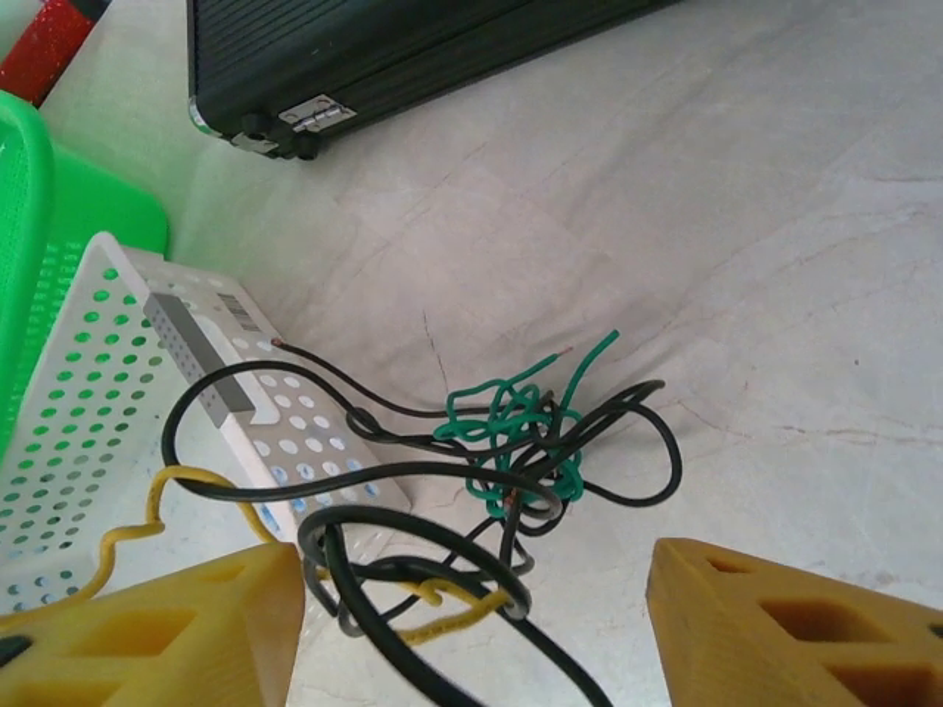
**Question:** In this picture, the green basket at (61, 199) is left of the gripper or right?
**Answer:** It's left for the green basket at (61, 199).

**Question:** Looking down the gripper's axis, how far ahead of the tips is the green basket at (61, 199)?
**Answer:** 0.264 m forward.

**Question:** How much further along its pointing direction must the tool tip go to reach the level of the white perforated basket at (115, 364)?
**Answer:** Estimated 0.245 m.

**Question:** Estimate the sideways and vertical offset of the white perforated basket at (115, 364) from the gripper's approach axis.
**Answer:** The sideways and vertical offset from the gripper's axis to the white perforated basket at (115, 364) is 0.217 m to the left and 0.088 m down.

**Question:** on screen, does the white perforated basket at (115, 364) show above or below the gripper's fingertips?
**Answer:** The white perforated basket at (115, 364) appears above the gripper's fingertips in the photo.

